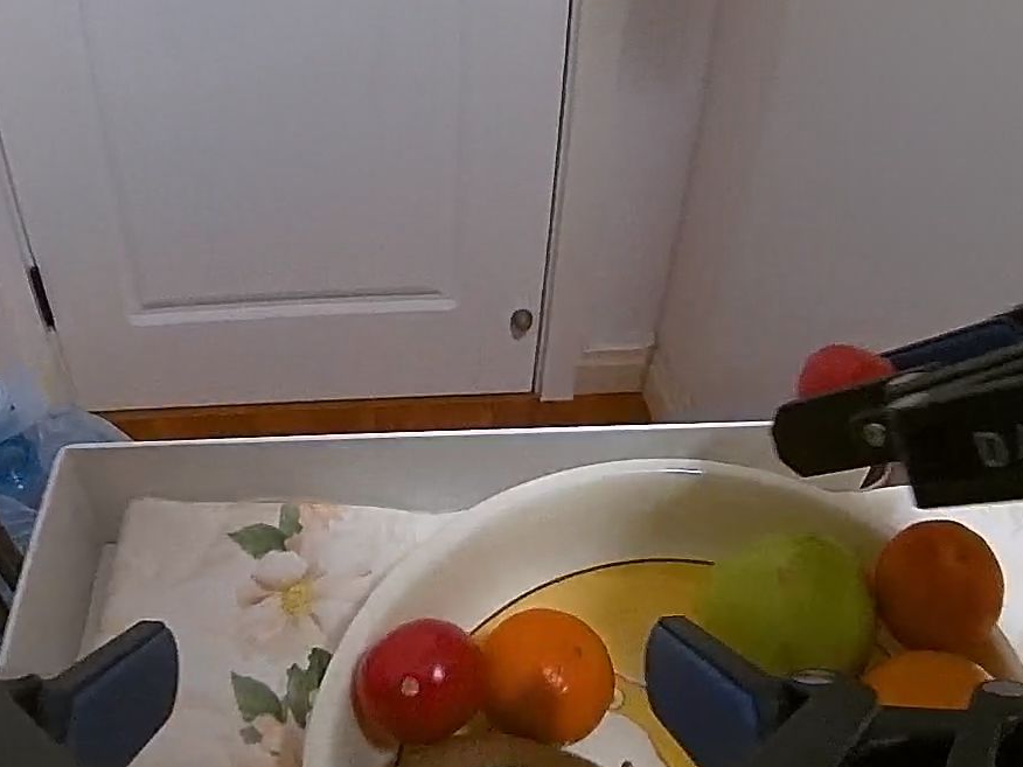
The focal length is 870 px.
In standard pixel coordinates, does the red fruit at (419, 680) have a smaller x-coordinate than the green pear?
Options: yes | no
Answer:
yes
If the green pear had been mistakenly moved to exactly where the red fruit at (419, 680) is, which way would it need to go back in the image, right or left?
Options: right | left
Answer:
right
